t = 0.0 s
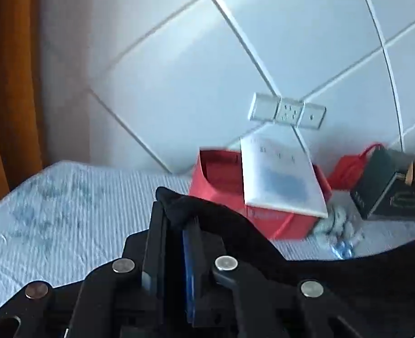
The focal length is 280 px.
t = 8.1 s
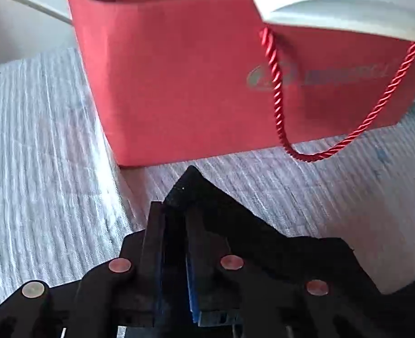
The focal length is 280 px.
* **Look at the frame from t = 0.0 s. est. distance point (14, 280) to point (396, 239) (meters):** 0.915
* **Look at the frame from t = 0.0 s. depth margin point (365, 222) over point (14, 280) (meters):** 0.322
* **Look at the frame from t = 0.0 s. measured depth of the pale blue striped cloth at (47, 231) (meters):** 0.470
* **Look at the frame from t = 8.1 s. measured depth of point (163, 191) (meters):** 0.198
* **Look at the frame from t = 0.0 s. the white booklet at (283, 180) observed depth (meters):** 0.500
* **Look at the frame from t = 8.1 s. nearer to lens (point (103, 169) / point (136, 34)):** point (136, 34)
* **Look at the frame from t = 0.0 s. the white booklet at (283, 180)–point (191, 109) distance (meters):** 0.389
